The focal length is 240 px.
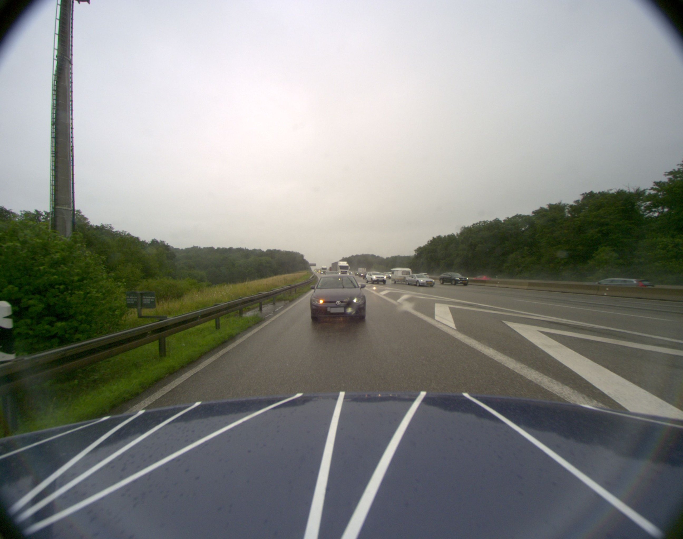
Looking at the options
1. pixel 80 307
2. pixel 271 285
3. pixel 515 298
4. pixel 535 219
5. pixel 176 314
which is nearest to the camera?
pixel 80 307

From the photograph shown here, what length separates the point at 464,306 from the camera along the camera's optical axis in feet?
35.8

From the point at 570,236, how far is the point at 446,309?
7358 centimetres

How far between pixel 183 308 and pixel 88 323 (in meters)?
8.01

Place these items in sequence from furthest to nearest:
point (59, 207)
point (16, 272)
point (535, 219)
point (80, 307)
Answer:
1. point (535, 219)
2. point (59, 207)
3. point (80, 307)
4. point (16, 272)

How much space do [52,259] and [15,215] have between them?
106 m

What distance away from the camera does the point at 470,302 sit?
12237 millimetres

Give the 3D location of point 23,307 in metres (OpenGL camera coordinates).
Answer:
(-3.97, -0.43, -2.98)

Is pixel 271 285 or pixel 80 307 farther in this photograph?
pixel 271 285

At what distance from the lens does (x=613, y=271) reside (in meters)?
52.5

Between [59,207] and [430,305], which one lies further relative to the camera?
[59,207]

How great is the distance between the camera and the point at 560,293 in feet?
70.9

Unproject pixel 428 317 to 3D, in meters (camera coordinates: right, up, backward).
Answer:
(2.95, -1.54, -8.24)

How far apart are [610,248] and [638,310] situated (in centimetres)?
5945

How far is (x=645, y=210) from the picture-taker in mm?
53245

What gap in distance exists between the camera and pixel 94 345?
3975 millimetres

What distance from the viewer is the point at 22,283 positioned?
9.81ft

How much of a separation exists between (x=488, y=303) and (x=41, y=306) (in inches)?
573

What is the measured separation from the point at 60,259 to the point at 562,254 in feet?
262

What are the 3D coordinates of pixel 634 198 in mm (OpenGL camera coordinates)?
(67218, 17042, -55267)

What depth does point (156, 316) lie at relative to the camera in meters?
8.87

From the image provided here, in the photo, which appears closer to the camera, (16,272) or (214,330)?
(16,272)

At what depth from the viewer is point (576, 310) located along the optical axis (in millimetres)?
10498
